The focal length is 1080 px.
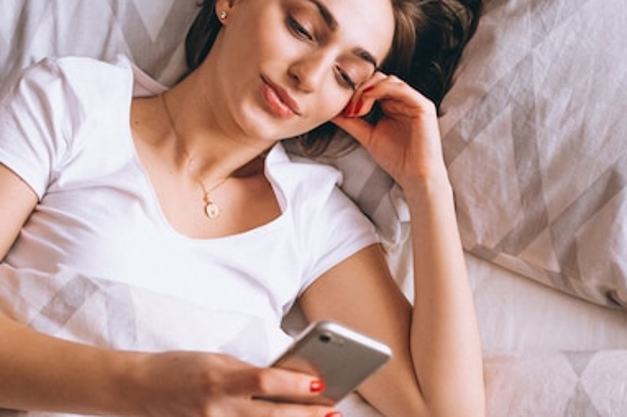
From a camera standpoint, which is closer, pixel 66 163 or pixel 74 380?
pixel 74 380

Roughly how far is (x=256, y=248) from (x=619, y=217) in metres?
0.46

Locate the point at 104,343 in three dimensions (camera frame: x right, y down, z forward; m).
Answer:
(-0.23, 0.15, 1.18)

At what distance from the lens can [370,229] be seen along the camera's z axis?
1.45 m

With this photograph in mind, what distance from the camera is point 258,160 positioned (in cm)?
145

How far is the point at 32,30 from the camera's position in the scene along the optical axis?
1452 millimetres

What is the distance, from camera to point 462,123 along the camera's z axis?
143 cm

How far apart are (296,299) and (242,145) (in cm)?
22

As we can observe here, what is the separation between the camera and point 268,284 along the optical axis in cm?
134

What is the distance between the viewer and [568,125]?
4.51 feet

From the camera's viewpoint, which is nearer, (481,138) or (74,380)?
(74,380)

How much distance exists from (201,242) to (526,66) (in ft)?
1.56

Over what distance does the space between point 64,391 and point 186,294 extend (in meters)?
0.24

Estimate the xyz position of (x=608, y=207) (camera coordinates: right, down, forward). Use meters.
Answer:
(0.38, 0.00, 1.37)

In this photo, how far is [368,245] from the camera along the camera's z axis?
1.43 m

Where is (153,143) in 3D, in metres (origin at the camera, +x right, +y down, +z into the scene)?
(-0.20, -0.08, 1.37)

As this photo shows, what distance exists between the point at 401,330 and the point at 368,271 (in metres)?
0.09

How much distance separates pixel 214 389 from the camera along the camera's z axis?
3.21 ft

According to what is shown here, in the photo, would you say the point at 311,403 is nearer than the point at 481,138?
Yes

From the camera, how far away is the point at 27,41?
145 centimetres

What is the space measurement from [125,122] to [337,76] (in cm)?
27
